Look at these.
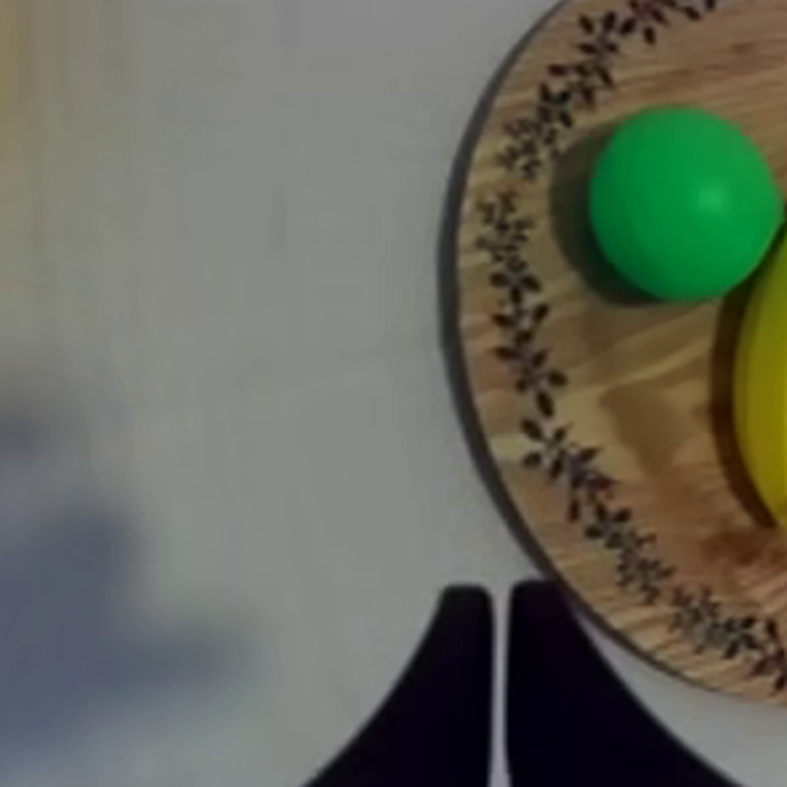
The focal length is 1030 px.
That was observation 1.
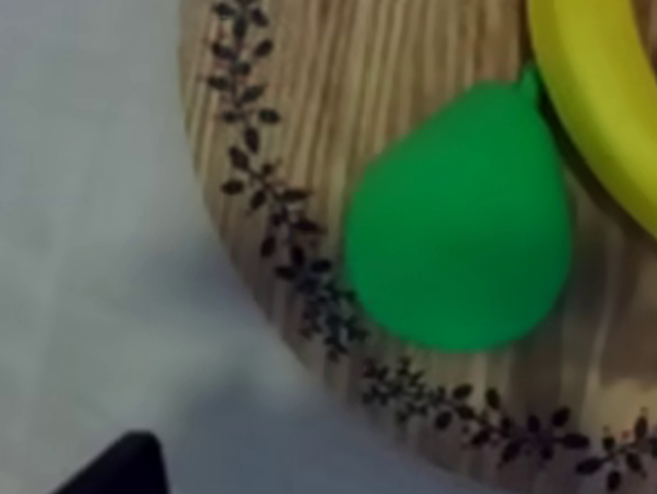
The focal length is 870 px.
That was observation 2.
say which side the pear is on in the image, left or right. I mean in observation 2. Right.
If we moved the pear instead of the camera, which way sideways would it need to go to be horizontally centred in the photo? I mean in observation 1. Left.
